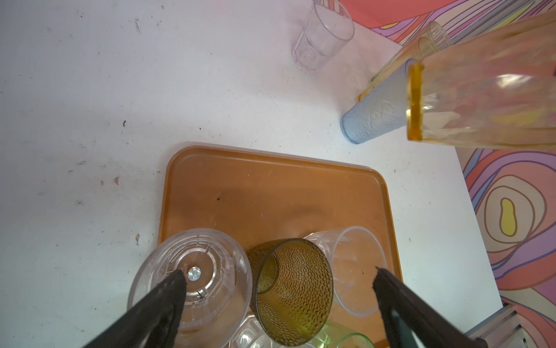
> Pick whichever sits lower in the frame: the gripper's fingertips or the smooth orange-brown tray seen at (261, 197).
The gripper's fingertips are lower in the frame.
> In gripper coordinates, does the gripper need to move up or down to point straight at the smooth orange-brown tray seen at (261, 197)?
You'd move down.
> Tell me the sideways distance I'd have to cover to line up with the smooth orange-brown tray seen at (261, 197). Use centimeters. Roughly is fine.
Maybe 2 cm to the left.
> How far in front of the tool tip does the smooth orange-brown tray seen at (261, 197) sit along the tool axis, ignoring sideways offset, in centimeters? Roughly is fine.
17 cm along the approach axis.
